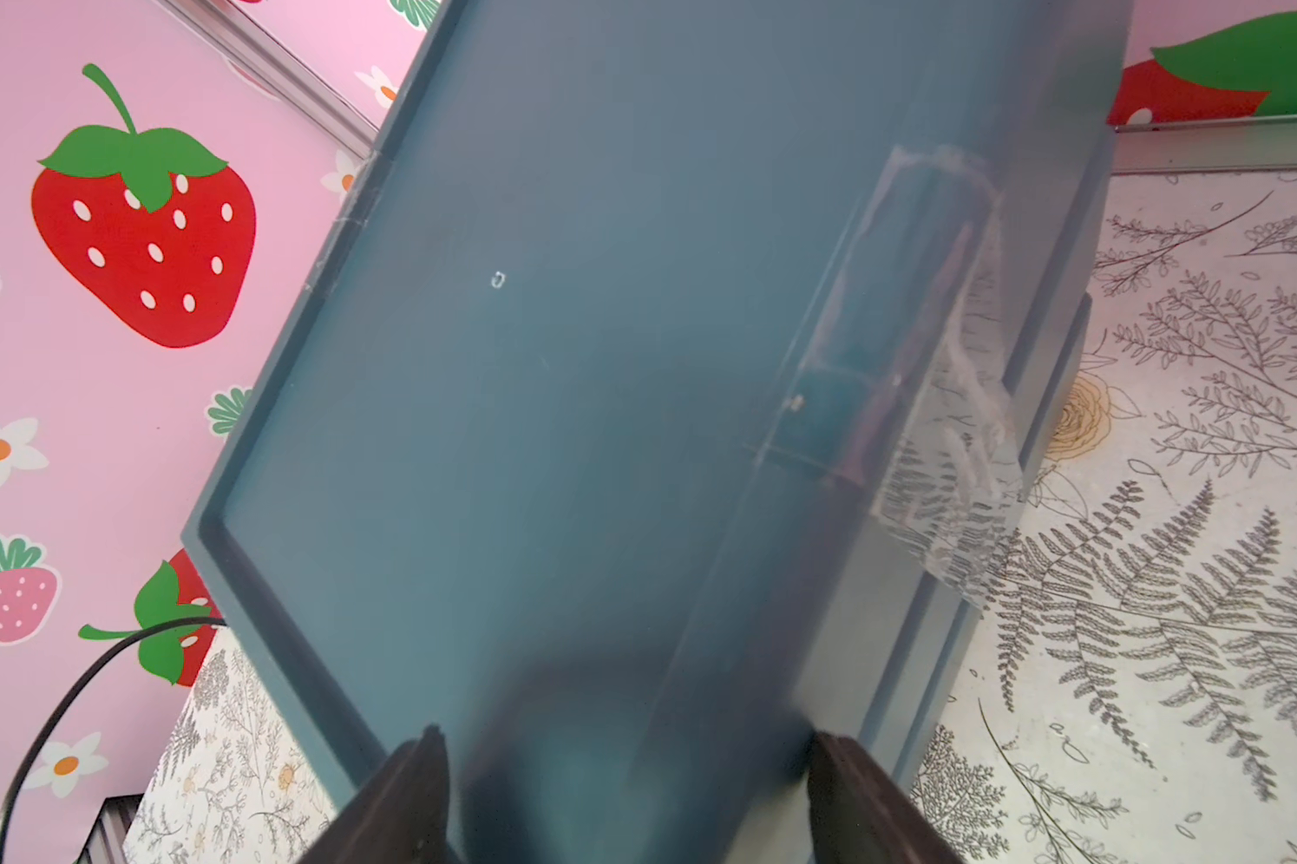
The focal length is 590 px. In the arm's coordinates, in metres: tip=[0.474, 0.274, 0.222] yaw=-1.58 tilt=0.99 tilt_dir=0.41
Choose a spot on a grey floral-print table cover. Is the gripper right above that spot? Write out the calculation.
Grey floral-print table cover: pixel (1191, 779)
Going straight down, the gripper lands at: (624, 780)
Gap right in the image ~ 0.105 m
Gap up in the image ~ -0.009 m
Image right, in the arm's axes = (cos(yaw), sin(yaw)) = (cos(-1.58), sin(-1.58)) = (-0.009, -1.000)
Image up, in the arm's axes = (-sin(yaw), cos(yaw)) = (1.000, -0.009)
Move = gap right * image right + gap up * image up = 0.105 * (-0.009, -1.000) + (-0.009) * (1.000, -0.009) = (-0.010, -0.105) m
Goal = tip + move = (0.474, 0.274) + (-0.010, -0.105) = (0.464, 0.169) m
Length of the move = sqrt((-0.010)**2 + (-0.105)**2) = 0.105 m
Lined up (within 0.02 m)? 0.105 >= 0.02, so no
